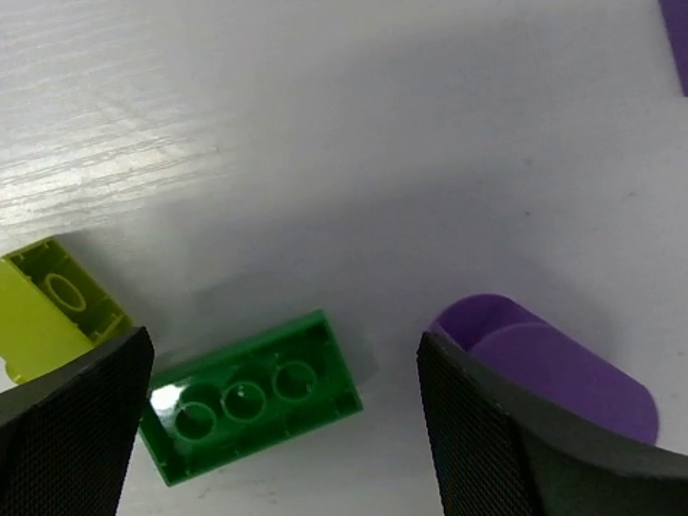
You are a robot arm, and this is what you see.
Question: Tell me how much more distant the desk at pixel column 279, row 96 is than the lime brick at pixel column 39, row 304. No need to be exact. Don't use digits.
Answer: two centimetres

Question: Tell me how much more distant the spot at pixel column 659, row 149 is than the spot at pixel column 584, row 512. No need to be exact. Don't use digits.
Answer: eleven centimetres

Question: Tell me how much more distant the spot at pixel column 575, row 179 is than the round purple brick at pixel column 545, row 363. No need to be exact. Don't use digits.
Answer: two centimetres

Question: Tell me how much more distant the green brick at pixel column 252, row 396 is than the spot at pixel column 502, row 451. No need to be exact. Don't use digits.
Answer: eight centimetres

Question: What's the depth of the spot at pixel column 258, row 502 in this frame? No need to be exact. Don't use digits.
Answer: eighteen centimetres

